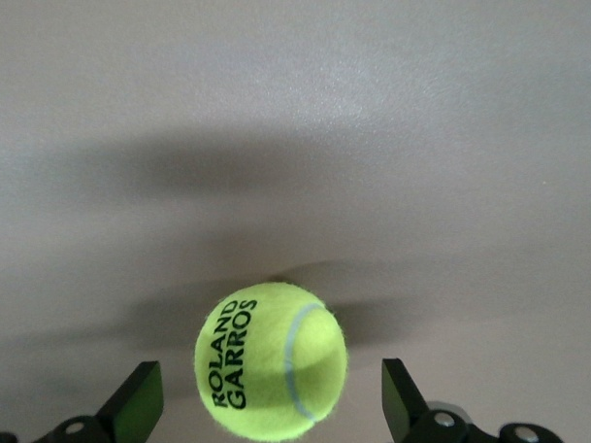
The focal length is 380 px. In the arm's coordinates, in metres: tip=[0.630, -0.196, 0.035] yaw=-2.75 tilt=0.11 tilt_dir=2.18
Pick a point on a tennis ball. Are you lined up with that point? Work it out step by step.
Tennis ball: pixel (270, 357)
Where the gripper would land: (272, 371)
Error right in the picture ~ 0.001 m
Error up in the picture ~ 0.017 m
Picture right, in the arm's axes = (cos(yaw), sin(yaw)) = (cos(-2.75), sin(-2.75)) = (-0.924, -0.382)
Picture up, in the arm's axes = (-sin(yaw), cos(yaw)) = (0.382, -0.924)
Move = error right * picture right + error up * picture up = 0.001 * (-0.924, -0.382) + 0.017 * (0.382, -0.924) = (0.006, -0.016) m
New position = tip + move = (0.630, -0.196) + (0.006, -0.016) = (0.636, -0.212) m
Distance to move = sqrt(0.006**2 + (-0.016)**2) = 0.017 m
Lined up (within 0.02 m)? 0.017 < 0.02, so yes
